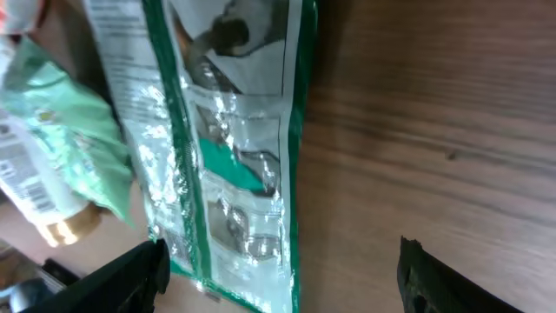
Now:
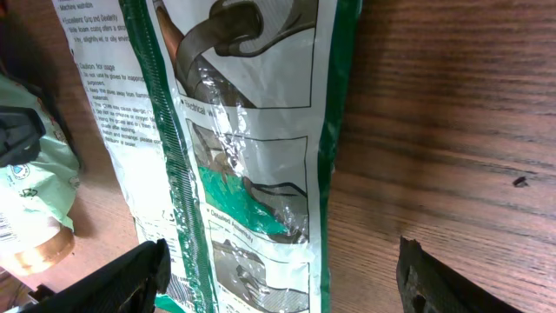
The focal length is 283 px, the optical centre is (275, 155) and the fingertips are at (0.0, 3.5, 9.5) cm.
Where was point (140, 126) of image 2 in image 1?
[153, 106]
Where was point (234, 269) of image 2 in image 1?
[224, 222]
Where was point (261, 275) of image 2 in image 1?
[244, 225]
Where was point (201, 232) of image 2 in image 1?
[199, 195]
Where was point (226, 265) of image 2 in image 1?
[218, 220]
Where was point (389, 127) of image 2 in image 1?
[347, 108]
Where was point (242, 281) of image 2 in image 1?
[230, 232]
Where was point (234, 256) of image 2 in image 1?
[224, 212]
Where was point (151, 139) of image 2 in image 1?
[161, 117]
